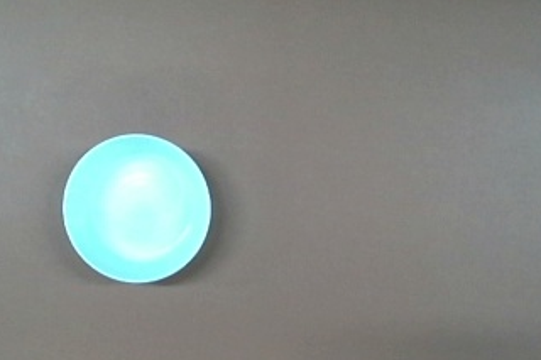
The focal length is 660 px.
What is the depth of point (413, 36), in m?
0.559
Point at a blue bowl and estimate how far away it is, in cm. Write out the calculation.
Position in the image: (136, 195)
Edges: (136, 134), (136, 283)
Span in the image = 283 − 134 = 149 px
Actual span ≈ 12.5 cm
Depth = focal length × actual span / span in the image = 660 × 12.5 / 149 = 55.4 cm
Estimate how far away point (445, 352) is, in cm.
57.5
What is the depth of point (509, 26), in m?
0.556
